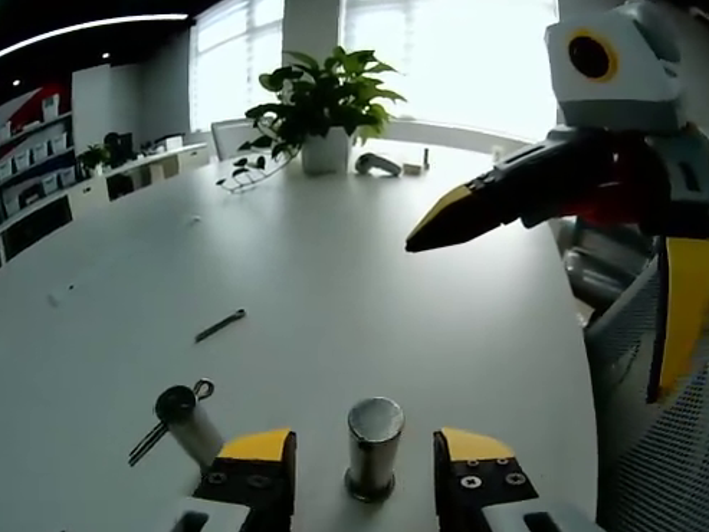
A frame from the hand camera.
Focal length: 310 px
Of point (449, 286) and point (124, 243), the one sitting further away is point (124, 243).
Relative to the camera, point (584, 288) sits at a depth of 90.8 cm.
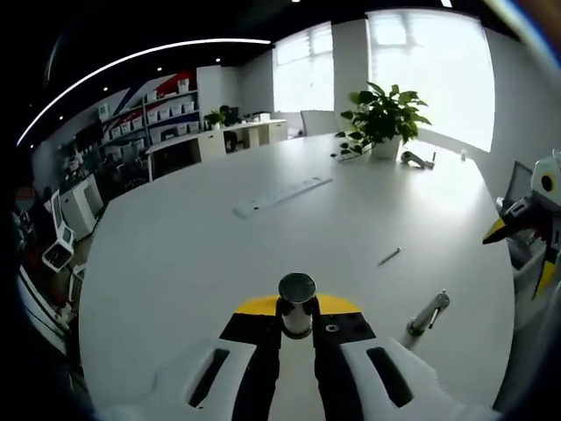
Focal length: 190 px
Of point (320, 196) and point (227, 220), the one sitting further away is point (320, 196).
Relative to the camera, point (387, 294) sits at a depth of 21.2 cm.
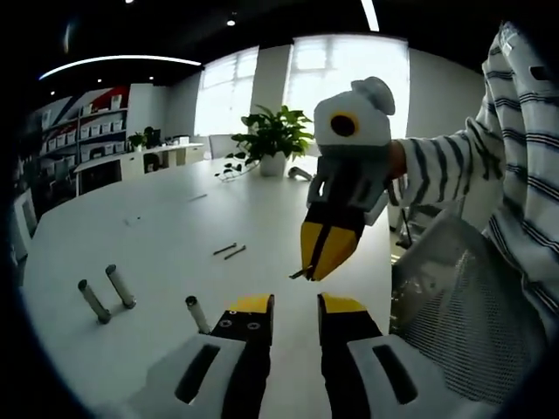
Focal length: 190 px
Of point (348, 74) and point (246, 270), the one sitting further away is point (348, 74).
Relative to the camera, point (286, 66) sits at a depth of 214.3 cm.
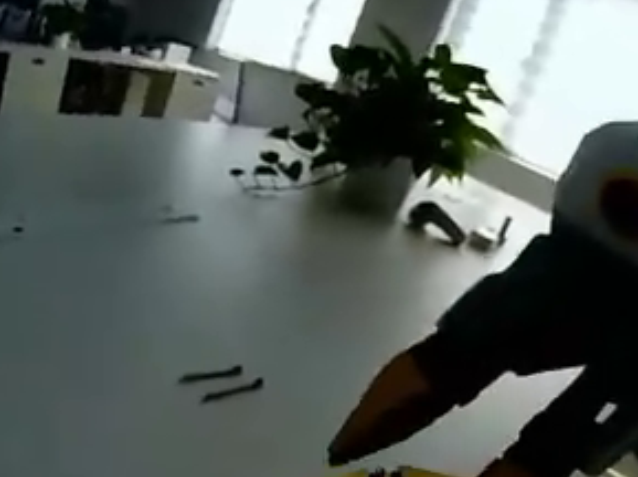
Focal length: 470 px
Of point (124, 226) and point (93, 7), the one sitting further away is point (93, 7).
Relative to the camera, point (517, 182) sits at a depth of 232.0 cm.
